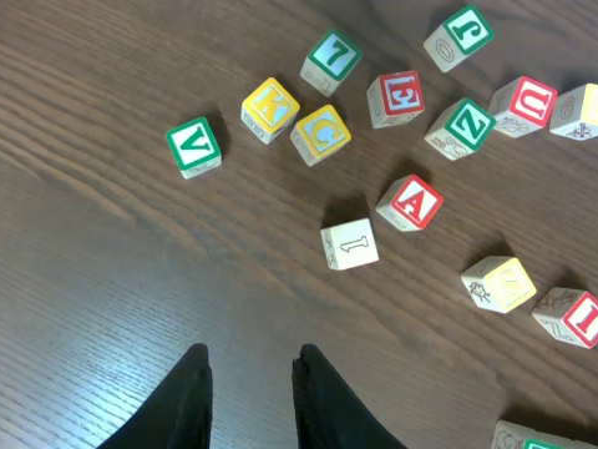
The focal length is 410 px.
### How broad is the pale block at (x=348, y=238) in centimetres? Tell me briefly.
About 3.4 centimetres across.

### Looking at this photo, what's the depth of the green-marked cube at (x=189, y=137) in centimetres? Tell me briefly.
The green-marked cube at (x=189, y=137) sits about 27.6 centimetres away.

